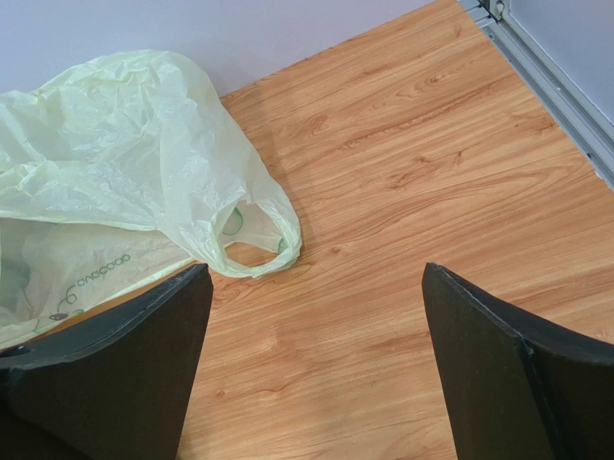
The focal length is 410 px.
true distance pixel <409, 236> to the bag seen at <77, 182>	363 millimeters
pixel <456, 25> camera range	542 millimeters
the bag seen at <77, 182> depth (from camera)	456 millimeters
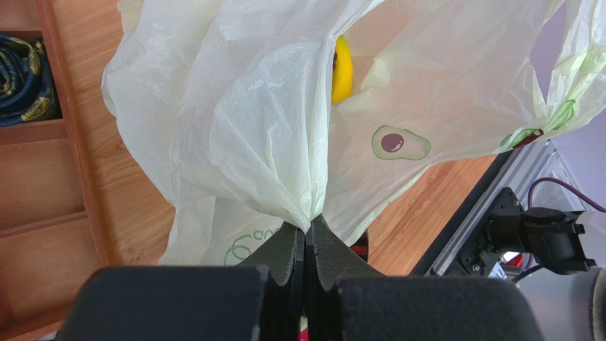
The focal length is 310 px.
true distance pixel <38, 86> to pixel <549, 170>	867 millimeters
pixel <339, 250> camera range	93 millimeters
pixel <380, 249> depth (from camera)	450 millimeters
